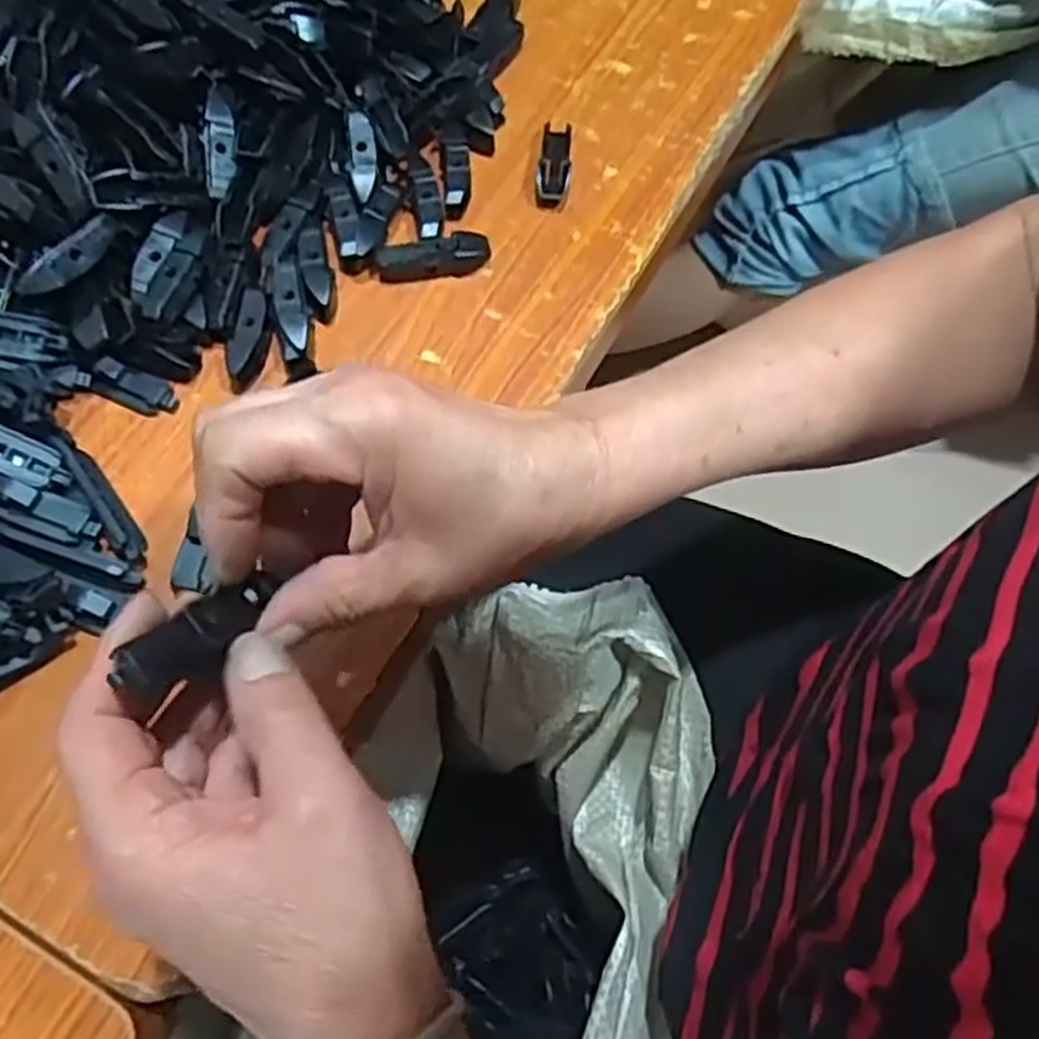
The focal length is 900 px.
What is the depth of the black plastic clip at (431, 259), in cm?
43.5
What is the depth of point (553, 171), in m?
0.46
